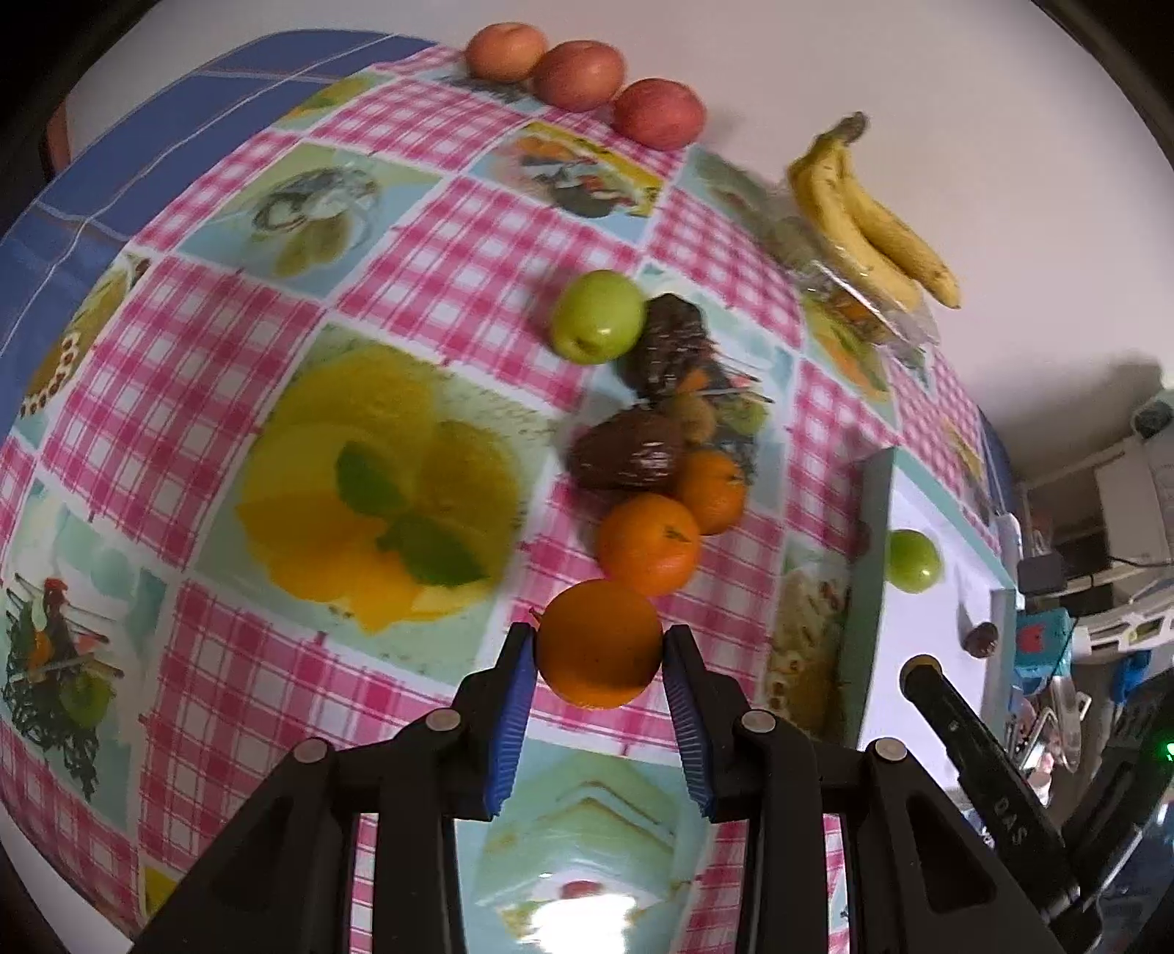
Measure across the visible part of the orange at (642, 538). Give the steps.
Physical span: about 3.8 cm
Edge pixels: (604, 519), (696, 566)
Span in the image = sqrt((696 - 604)^2 + (566 - 519)^2) = 103 px
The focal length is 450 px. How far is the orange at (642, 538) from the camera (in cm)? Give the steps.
Distance from the camera = focal length * physical span / span in the image = 450 * 3.8 / 103 = 16.6 cm
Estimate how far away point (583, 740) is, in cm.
15.7
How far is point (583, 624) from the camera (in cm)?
10.8
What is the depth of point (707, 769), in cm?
6.7
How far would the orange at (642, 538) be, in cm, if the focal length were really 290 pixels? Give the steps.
Distance from the camera = focal length * physical span / span in the image = 290 * 3.8 / 103 = 10.7 cm
